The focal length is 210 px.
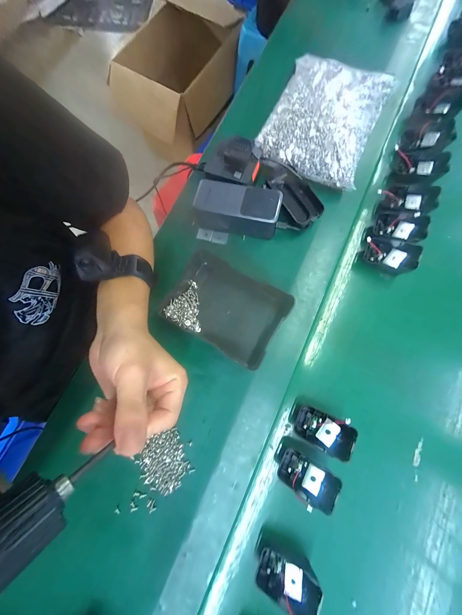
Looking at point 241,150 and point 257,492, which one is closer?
point 257,492

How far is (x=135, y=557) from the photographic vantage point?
266mm

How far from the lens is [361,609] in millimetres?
253

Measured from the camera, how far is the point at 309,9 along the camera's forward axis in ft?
2.246

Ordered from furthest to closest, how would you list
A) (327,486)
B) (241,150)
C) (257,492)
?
(241,150)
(257,492)
(327,486)

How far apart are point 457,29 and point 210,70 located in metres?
1.077

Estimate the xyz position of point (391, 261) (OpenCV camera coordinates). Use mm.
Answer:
(248, -71, 327)

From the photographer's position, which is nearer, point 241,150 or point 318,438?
point 318,438

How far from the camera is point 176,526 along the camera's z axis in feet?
0.882

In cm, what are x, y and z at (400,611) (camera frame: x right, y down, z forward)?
(20.2, 36.2, 25.0)

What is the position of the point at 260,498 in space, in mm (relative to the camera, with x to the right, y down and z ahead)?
(40, 256, 282)

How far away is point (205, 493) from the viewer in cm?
27.7

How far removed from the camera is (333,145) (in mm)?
325

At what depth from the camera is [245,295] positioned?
1.101ft

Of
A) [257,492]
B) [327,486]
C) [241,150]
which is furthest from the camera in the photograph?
[241,150]

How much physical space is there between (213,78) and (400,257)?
1380 millimetres

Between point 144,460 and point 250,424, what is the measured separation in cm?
15.3

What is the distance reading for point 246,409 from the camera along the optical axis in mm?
299

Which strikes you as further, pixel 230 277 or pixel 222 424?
pixel 230 277

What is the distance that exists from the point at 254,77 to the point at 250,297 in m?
1.193

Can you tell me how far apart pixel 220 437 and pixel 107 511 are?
7.06 inches

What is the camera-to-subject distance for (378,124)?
1.300 feet

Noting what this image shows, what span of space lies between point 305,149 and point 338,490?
18.46 inches
